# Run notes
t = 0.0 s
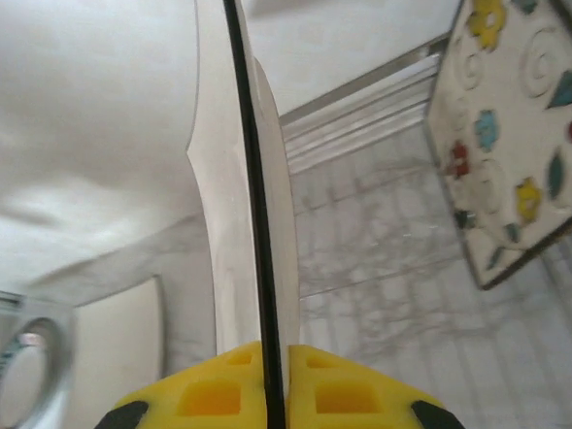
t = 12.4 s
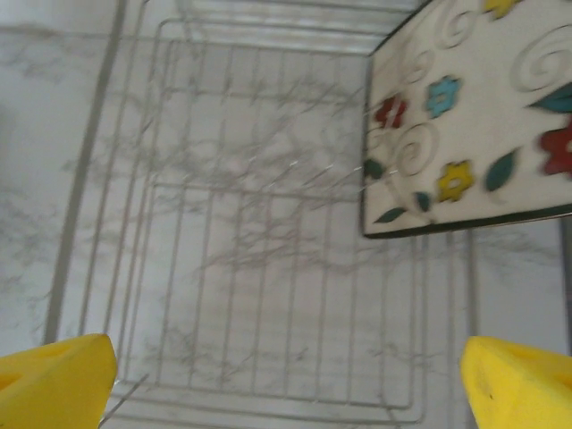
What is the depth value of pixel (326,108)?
16.0 inches
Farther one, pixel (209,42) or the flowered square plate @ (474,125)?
pixel (209,42)
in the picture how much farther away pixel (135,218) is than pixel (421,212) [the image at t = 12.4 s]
3.9 inches
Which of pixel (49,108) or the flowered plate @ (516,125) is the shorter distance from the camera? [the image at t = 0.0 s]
the flowered plate @ (516,125)
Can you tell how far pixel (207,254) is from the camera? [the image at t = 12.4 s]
14.8 inches
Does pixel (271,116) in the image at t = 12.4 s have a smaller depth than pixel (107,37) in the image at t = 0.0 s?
no
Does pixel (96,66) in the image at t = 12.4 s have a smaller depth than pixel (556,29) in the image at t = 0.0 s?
no
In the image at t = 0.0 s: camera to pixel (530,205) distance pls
10.6 inches
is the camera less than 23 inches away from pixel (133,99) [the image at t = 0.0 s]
yes
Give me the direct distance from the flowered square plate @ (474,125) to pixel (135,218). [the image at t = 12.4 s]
13.2 inches
